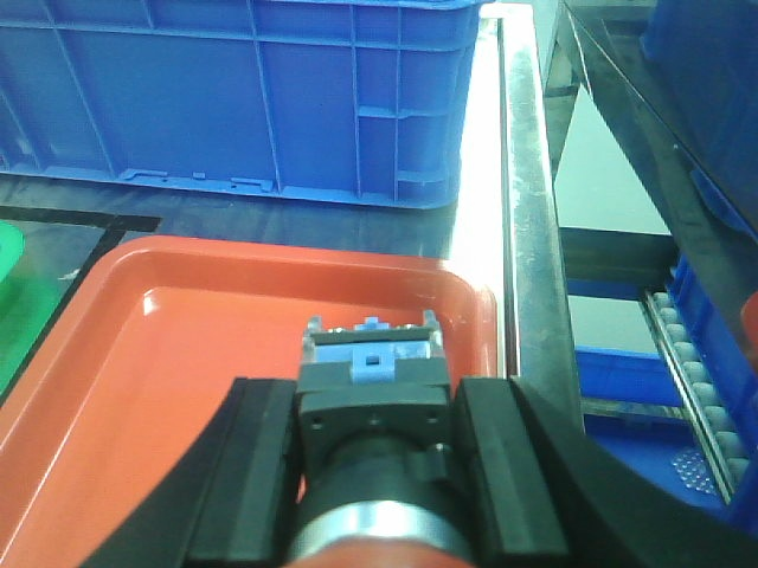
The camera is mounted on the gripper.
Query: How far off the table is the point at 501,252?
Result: 0.0 centimeters
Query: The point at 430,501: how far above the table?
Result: 21.9 centimeters
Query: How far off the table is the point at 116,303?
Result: 1.6 centimeters
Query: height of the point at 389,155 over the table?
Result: 5.0 centimeters
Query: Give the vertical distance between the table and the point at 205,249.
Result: 3.2 centimeters
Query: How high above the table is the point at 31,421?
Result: 2.6 centimeters
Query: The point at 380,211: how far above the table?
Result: 0.0 centimeters
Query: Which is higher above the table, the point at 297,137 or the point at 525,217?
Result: The point at 297,137
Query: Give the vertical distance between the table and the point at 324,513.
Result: 22.0 centimeters
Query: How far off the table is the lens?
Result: 30.9 centimeters
